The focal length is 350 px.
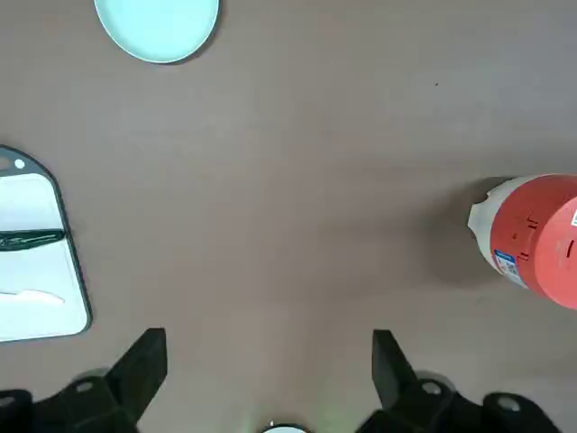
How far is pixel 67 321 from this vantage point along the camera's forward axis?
657mm

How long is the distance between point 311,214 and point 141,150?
310mm

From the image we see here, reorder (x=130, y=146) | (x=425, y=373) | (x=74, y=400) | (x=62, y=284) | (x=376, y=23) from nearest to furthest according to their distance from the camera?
(x=74, y=400)
(x=376, y=23)
(x=130, y=146)
(x=62, y=284)
(x=425, y=373)

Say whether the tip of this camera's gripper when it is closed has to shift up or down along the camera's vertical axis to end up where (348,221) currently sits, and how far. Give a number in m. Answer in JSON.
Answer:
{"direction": "up", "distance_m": 0.051}

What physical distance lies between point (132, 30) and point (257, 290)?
0.48 m

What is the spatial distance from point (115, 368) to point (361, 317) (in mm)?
599

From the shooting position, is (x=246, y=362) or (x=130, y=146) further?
(x=246, y=362)

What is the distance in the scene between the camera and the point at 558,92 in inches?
22.40

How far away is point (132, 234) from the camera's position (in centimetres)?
62.3

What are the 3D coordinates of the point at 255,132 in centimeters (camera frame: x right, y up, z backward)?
(-5.7, 14.9, -58.3)

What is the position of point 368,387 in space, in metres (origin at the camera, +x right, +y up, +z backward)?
(0.157, -0.332, -0.696)

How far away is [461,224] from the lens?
2.034ft

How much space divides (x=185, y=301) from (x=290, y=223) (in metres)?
0.25

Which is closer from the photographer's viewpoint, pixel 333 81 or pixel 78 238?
pixel 333 81

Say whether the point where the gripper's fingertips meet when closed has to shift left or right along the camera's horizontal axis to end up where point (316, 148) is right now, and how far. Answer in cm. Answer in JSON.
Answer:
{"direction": "right", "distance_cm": 5.3}

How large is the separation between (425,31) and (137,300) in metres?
0.68

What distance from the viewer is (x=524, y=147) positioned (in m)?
0.59

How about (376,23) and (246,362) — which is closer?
(376,23)

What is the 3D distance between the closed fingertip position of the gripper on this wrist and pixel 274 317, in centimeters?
52.2

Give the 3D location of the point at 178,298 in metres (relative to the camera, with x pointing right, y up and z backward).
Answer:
(-0.209, -0.143, -0.652)

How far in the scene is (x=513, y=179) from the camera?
57.0 centimetres

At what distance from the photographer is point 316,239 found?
0.63 metres

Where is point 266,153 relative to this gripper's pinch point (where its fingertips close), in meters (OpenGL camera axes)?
(-0.032, 0.165, -0.435)

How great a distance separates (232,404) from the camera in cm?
70.6

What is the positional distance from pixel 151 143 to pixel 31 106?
0.20 metres

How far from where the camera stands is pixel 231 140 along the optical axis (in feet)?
1.92

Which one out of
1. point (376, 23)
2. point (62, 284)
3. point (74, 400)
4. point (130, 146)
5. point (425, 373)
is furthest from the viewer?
point (425, 373)
